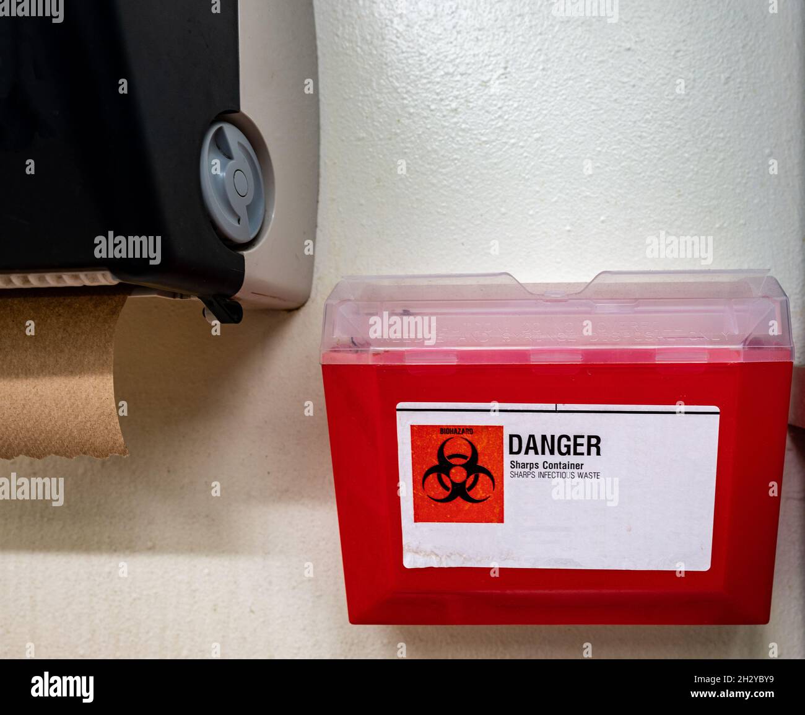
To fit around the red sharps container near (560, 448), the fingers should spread 0.260 meters.
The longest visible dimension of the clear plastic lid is 0.268 meters.
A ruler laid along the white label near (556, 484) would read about 0.179 meters.
